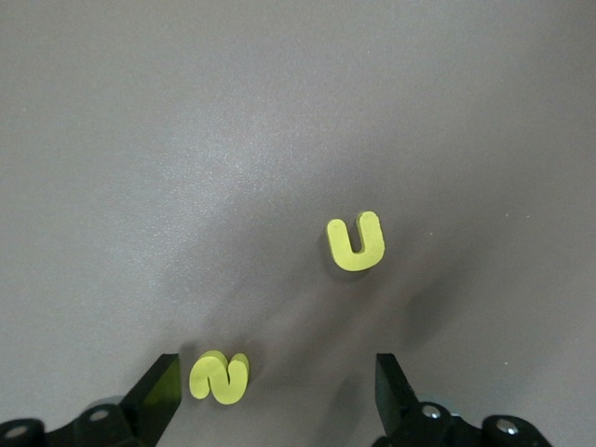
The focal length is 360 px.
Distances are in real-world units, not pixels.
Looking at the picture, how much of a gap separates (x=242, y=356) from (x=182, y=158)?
92 millimetres

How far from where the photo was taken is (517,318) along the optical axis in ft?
0.554

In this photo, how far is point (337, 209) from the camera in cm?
16.4

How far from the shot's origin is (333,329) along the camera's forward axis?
0.164 meters

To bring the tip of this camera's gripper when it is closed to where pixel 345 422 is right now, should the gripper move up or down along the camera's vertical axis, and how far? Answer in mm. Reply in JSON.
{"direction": "down", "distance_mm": 27}

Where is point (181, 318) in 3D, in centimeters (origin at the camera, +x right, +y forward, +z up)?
(-5.3, 16.1, -4.1)

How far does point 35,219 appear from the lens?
0.157 m

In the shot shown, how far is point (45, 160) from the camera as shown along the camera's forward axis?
0.515 feet

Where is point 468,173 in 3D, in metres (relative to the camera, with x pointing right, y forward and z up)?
(0.078, 0.167, 0.025)

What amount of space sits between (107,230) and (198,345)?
0.065 meters

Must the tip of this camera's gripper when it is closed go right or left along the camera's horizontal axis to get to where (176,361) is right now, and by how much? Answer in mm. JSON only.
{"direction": "left", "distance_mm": 41}

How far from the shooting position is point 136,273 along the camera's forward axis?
0.159 metres

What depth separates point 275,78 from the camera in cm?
16.2

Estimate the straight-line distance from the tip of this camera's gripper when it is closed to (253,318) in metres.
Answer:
0.024

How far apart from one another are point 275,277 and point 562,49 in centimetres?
17.1

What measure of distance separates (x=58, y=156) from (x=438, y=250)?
0.575ft

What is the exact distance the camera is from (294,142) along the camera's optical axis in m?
0.163

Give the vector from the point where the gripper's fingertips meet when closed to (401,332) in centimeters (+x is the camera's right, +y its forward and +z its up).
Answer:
(5.7, 0.2, 1.4)

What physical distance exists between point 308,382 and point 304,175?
0.094m

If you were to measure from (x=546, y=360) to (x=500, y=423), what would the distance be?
0.312 ft

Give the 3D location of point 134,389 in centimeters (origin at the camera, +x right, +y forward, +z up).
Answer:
(-5.6, 12.1, -5.5)

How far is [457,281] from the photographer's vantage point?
0.548 feet
